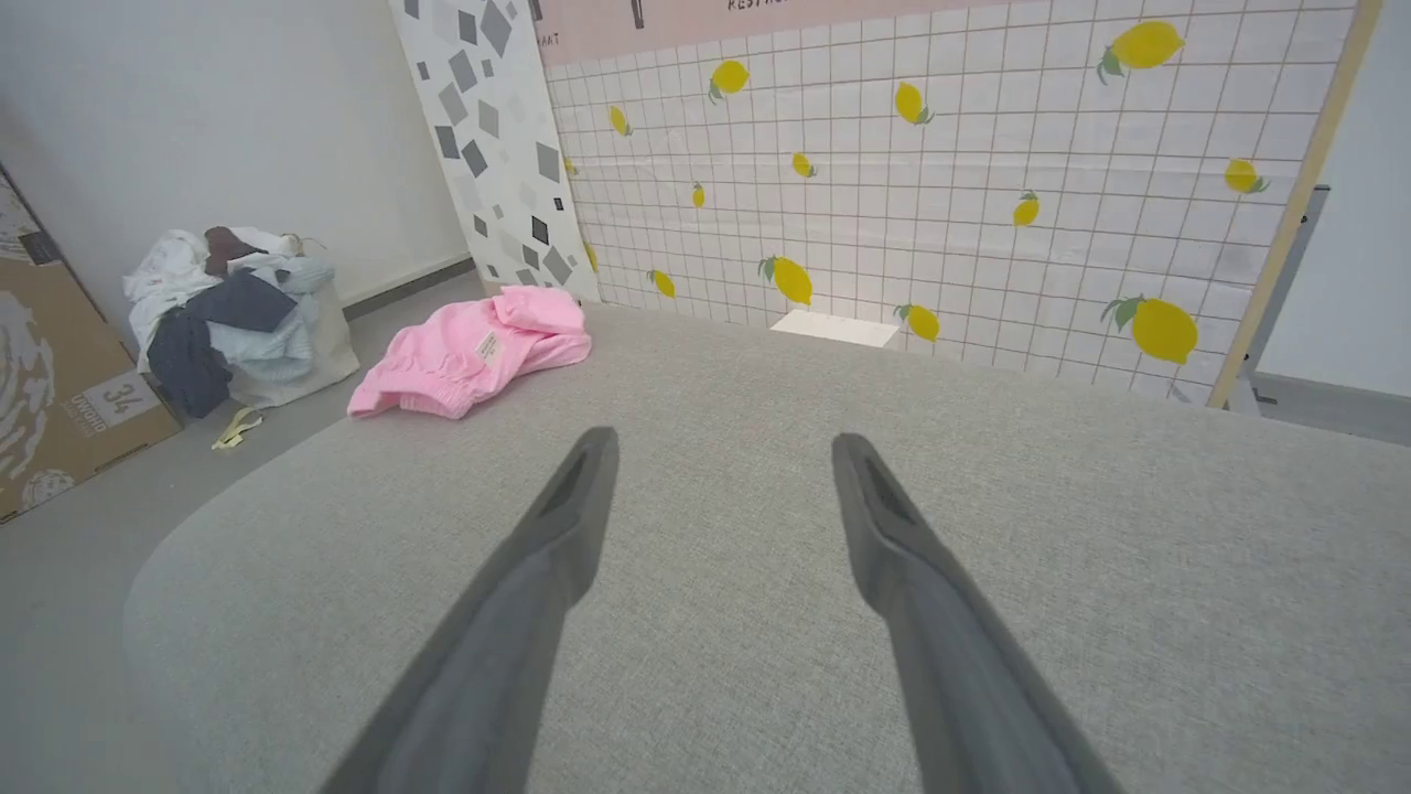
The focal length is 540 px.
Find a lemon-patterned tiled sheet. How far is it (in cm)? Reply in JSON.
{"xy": [1001, 169], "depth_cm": 76.6}
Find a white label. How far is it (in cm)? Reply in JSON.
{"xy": [487, 349], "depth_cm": 47.1}
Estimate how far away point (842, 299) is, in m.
1.018
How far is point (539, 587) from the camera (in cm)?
7.6
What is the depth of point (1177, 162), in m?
0.651
